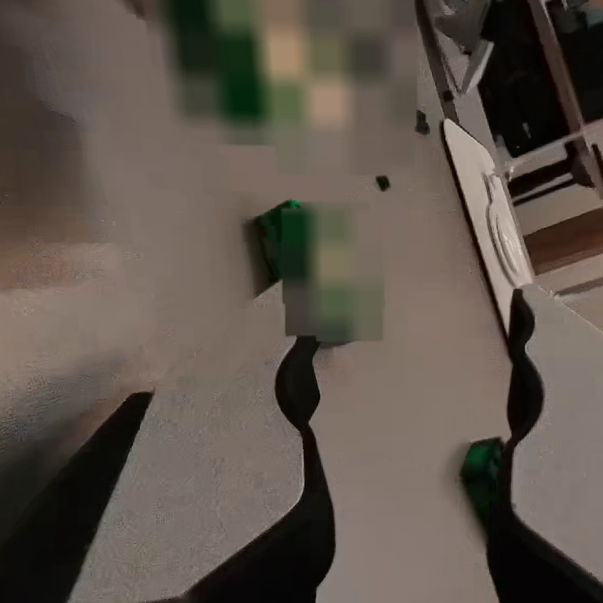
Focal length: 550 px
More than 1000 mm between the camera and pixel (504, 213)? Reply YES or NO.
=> NO
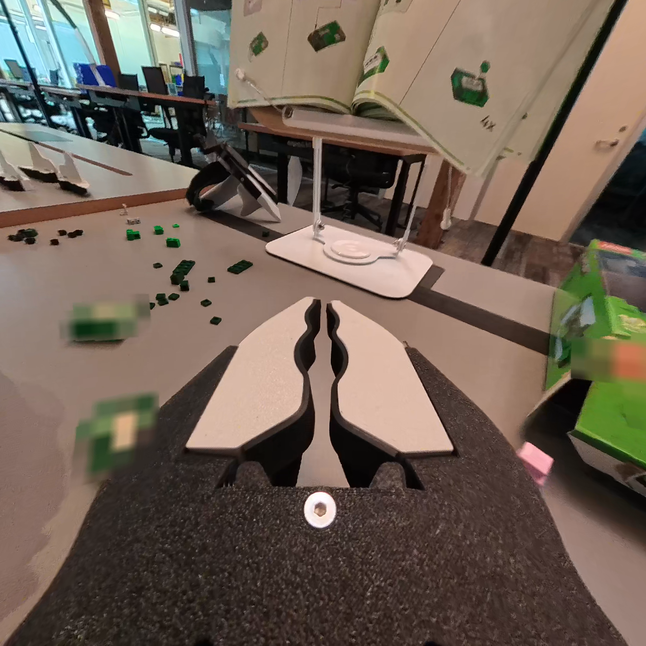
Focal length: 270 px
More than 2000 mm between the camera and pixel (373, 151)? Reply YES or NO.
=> NO
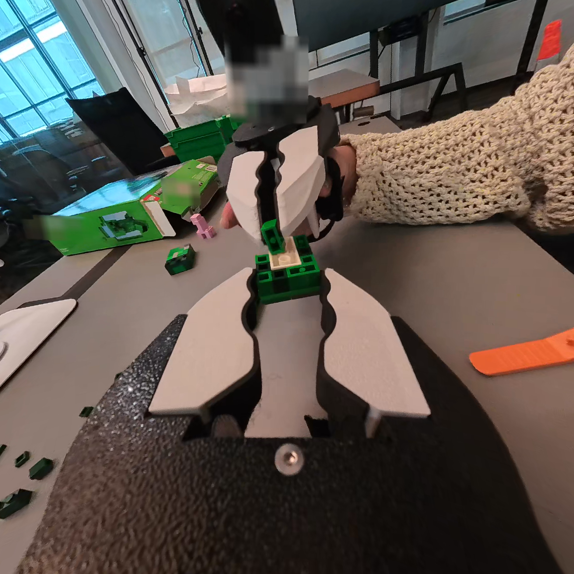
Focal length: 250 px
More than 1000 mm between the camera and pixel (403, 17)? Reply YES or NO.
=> YES
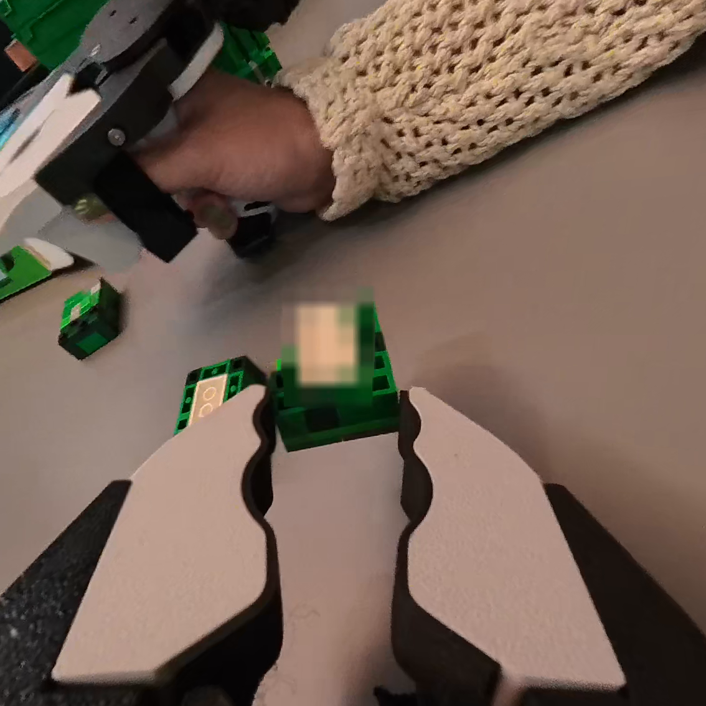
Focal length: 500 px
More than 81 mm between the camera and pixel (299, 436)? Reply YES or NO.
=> YES
